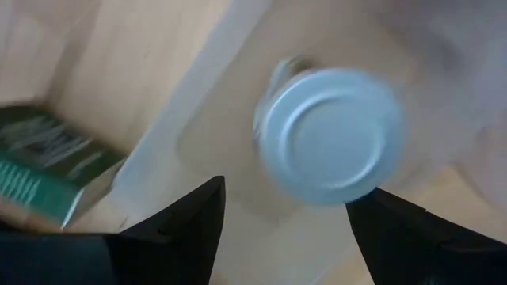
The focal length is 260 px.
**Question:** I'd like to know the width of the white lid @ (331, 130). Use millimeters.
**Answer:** 44 mm.

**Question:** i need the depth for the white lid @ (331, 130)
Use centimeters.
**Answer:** 7.8 cm.

